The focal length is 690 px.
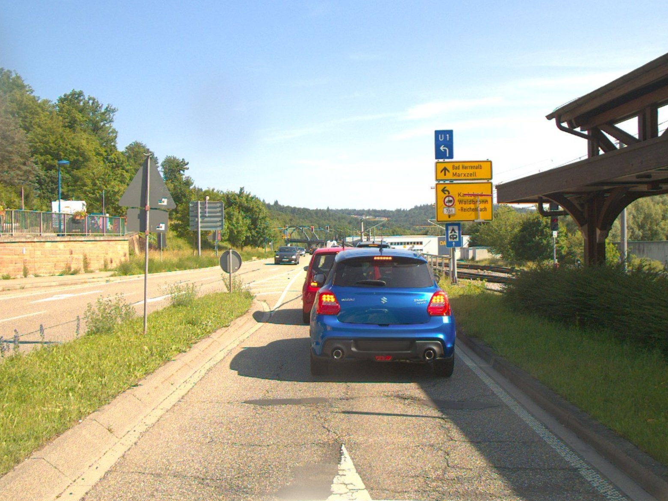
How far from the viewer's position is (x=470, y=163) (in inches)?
857

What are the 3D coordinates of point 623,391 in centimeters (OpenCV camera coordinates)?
(275, 128, 656)

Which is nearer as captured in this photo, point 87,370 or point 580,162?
point 87,370

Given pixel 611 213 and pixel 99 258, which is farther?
pixel 99 258

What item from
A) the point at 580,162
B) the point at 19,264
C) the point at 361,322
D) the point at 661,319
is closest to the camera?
the point at 361,322

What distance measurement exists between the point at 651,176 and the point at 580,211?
3765 millimetres

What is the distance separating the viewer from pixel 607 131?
14.8m

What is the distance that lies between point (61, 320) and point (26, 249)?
1513 cm

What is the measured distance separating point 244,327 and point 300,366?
378 centimetres

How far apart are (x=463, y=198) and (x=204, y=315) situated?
12211 mm

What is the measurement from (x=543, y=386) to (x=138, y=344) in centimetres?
504

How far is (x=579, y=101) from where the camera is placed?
46.8ft

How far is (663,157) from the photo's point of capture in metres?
9.80

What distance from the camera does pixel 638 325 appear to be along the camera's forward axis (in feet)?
29.3

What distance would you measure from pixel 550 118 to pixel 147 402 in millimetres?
12055

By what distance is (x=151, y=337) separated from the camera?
9753mm

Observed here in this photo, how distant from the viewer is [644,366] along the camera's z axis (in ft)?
25.4

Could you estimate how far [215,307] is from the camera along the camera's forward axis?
14261 mm

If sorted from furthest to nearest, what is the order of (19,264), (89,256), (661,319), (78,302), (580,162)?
1. (89,256)
2. (19,264)
3. (78,302)
4. (580,162)
5. (661,319)

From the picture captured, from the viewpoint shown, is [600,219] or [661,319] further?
[600,219]

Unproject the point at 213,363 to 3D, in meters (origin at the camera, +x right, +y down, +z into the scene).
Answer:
(-1.59, 1.42, 9.12)

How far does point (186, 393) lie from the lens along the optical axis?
23.7 feet

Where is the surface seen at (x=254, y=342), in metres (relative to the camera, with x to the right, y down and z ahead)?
(-1.28, 1.41, 11.09)
